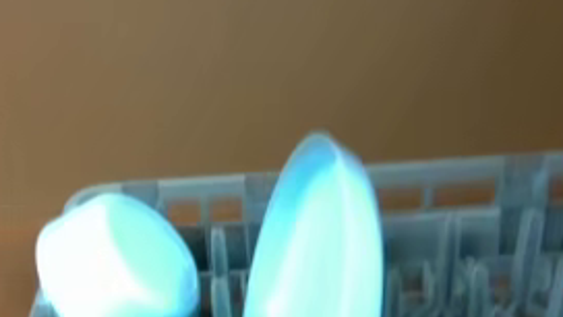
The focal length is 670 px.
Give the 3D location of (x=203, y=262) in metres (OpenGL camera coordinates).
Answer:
(-0.064, -0.083, -0.543)

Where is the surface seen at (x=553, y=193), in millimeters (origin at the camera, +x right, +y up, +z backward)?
(199, -25, -549)

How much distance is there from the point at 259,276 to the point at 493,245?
0.20m

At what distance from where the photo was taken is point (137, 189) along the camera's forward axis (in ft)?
1.69

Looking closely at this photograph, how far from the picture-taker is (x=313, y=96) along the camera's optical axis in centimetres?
62.3

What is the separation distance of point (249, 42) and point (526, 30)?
237mm

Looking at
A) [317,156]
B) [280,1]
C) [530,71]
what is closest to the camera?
[317,156]

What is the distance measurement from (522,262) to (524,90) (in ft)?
0.60

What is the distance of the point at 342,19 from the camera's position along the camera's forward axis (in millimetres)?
591

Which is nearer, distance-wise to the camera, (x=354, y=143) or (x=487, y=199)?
(x=487, y=199)

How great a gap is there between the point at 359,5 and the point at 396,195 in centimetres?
16.5

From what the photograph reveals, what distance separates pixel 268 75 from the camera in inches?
23.96

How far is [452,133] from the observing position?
2.160 feet

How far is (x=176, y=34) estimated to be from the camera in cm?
57.9

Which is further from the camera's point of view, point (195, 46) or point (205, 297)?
point (195, 46)

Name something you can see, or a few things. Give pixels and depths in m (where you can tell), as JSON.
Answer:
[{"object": "plate", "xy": [315, 307]}, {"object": "bowls", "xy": [112, 266], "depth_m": 0.401}]

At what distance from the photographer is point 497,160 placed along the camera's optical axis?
53.2 cm

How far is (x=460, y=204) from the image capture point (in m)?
0.55
